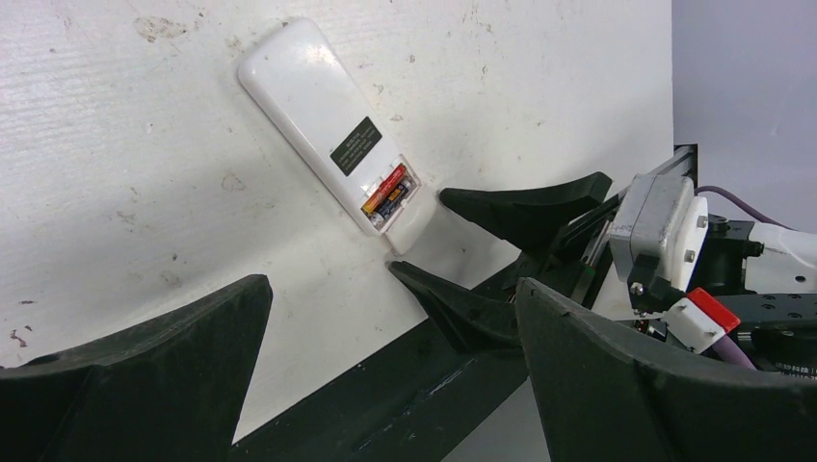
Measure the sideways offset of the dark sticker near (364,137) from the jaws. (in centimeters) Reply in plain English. The off-center distance of the dark sticker near (364,137) from the gripper centerline is 2.2 cm left.
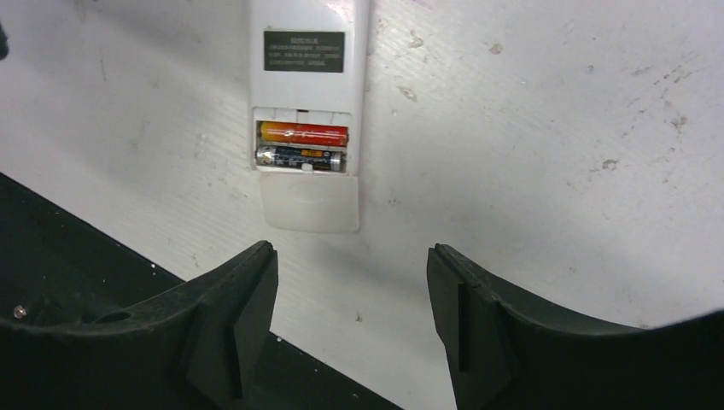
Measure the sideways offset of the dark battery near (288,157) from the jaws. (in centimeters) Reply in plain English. The off-center distance of the dark battery near (288,157) from the gripper centerline is 3.2 cm left.
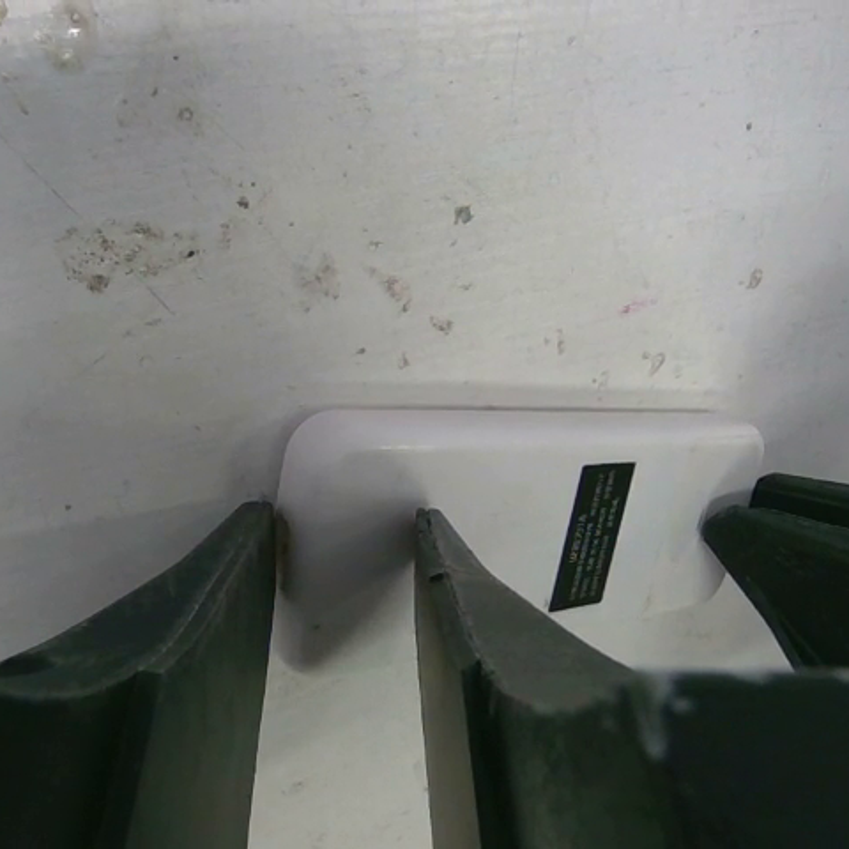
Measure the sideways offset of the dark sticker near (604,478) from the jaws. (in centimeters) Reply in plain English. The off-center distance of the dark sticker near (604,478) from the gripper centerline is 5.6 cm right.
